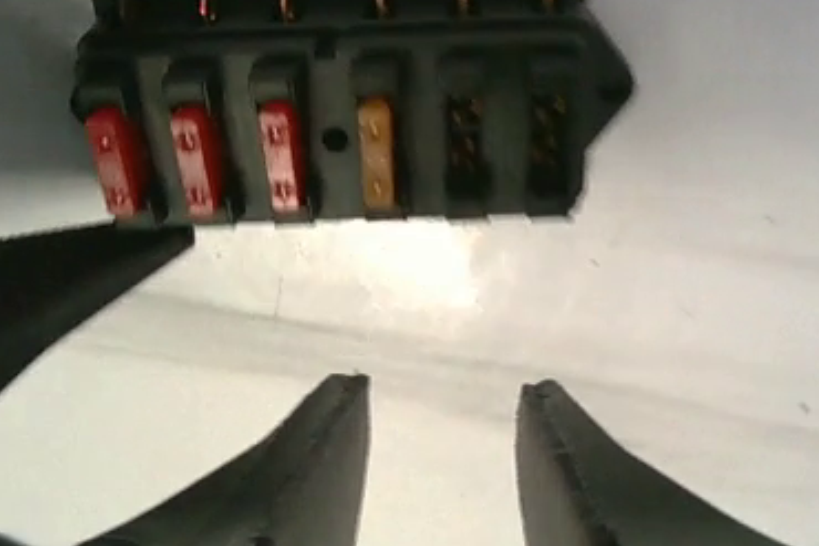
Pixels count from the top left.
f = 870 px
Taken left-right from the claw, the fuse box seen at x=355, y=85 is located 0.5 in left.
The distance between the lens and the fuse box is 5.8 in.
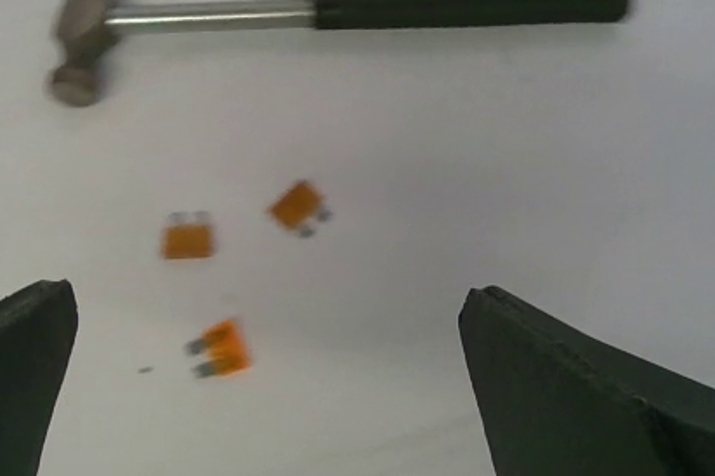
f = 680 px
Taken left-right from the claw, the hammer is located 2.9 in left.
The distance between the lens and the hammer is 11.4 in.
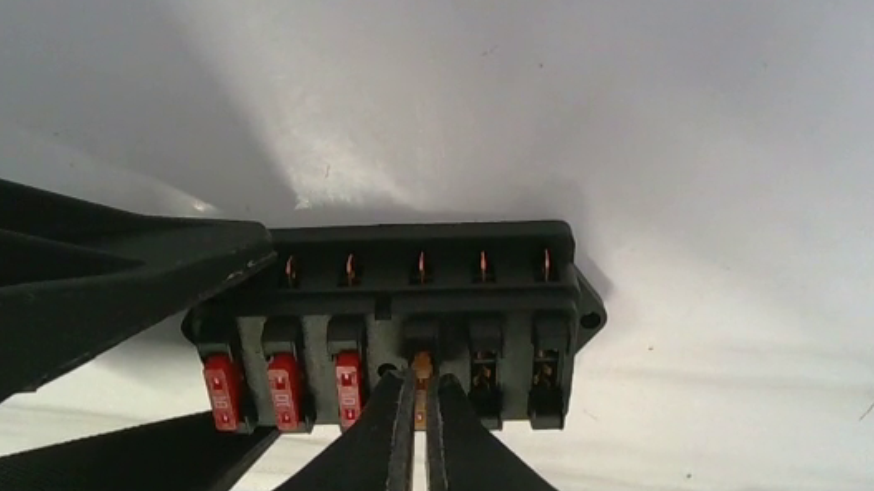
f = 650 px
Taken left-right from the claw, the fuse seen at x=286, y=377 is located 1.1 in left.
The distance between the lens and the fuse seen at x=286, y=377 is 6.0 in.
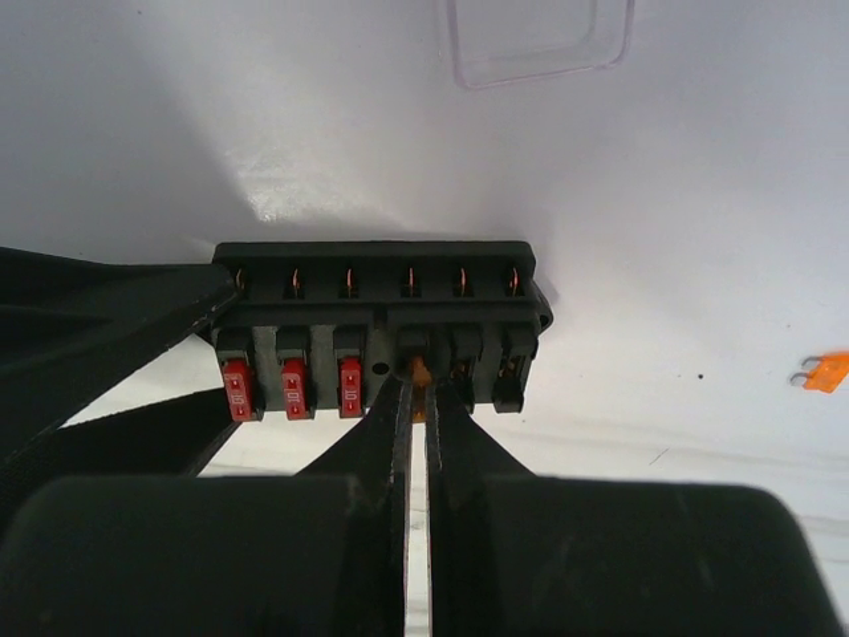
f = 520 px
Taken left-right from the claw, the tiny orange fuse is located 6.4 in right.
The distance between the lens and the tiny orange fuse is 8.0 in.
